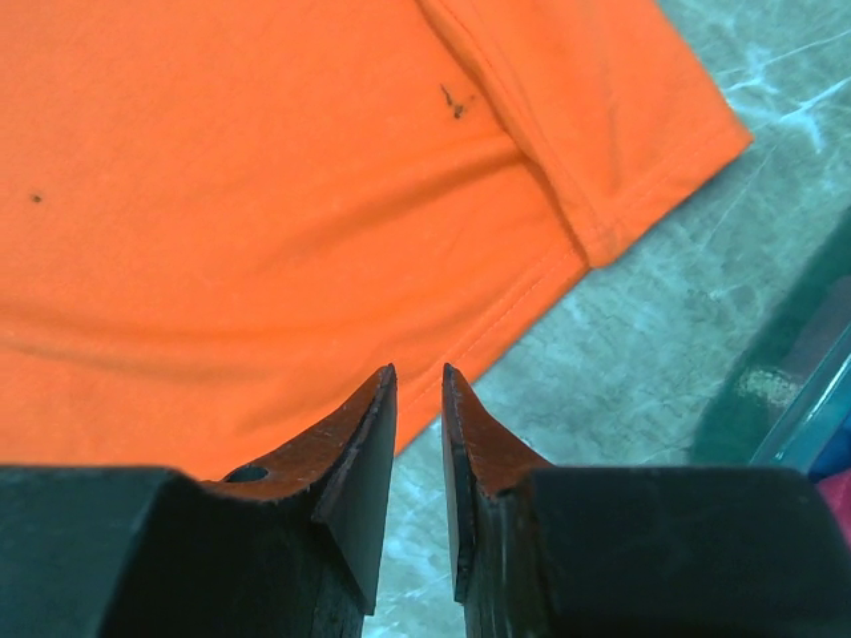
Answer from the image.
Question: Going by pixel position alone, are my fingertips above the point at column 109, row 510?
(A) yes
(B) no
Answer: (A) yes

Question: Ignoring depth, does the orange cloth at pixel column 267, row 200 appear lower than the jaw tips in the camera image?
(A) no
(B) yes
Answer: (A) no

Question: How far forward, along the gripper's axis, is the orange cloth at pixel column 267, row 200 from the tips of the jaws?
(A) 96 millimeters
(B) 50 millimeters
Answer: (A) 96 millimeters

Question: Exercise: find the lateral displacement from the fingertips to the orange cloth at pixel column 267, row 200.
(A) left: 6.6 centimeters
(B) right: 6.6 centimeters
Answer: (A) left: 6.6 centimeters

